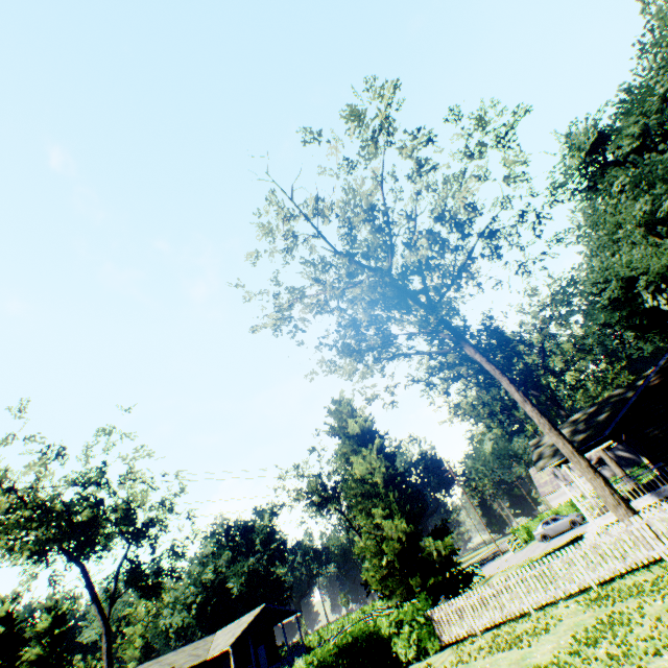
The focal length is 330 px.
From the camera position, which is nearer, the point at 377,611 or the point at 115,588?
the point at 115,588

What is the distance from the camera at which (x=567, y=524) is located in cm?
3161

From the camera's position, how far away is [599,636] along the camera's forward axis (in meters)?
8.38

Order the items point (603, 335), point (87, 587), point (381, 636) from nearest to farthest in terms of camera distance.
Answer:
point (381, 636) < point (87, 587) < point (603, 335)

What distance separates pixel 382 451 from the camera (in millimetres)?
25469

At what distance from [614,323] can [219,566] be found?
224 feet

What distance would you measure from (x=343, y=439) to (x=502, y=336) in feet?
46.4

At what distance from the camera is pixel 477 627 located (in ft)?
45.6

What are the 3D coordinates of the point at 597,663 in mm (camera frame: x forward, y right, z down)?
(7328, 5782, 7225)

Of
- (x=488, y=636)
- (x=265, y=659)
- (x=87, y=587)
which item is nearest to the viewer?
(x=488, y=636)

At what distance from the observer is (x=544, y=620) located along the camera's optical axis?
38.1ft

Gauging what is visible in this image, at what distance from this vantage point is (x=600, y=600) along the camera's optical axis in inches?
413

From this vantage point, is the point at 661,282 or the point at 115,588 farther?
the point at 115,588

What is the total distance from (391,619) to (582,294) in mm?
28206

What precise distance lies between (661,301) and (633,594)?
23.1m

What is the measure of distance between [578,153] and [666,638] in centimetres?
3339

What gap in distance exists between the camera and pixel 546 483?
53500mm

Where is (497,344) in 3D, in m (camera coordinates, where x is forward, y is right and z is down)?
(20.97, 10.26, 0.69)

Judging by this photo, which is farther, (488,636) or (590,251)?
(590,251)

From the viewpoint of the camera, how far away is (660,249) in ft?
79.9

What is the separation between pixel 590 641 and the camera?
8.38 metres

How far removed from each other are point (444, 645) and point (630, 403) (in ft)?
53.8

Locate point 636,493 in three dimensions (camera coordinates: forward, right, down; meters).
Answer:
(22.73, 20.57, 10.83)
